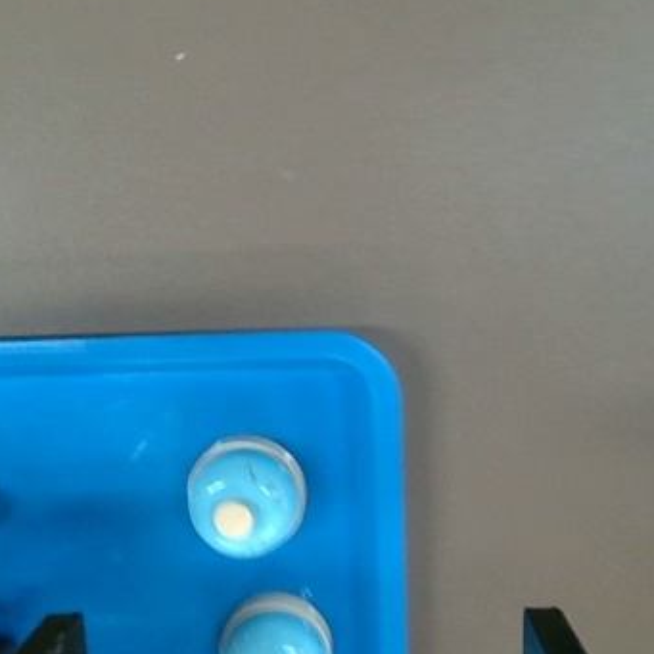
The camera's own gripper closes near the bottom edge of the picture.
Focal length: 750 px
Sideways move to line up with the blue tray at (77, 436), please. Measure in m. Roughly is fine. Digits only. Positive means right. -0.14
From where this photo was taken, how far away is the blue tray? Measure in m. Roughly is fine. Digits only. 0.41
